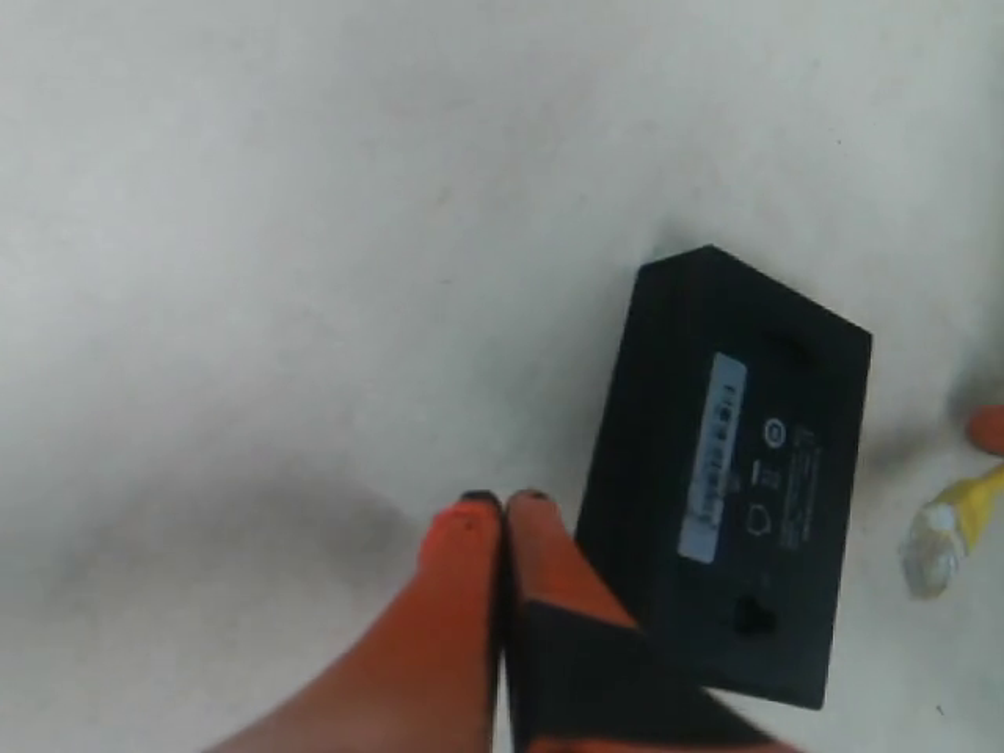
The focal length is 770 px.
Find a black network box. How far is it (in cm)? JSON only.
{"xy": [716, 505], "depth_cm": 13.8}
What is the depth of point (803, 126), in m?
0.202
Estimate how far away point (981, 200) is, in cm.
23.9
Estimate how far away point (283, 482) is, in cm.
12.6
